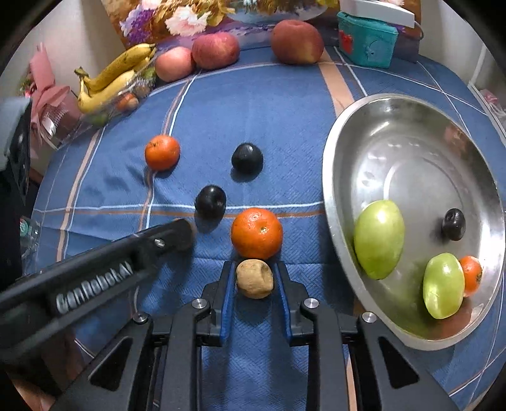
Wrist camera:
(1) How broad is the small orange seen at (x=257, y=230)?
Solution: approx. 0.035 m
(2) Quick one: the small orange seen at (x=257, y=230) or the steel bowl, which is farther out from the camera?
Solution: the steel bowl
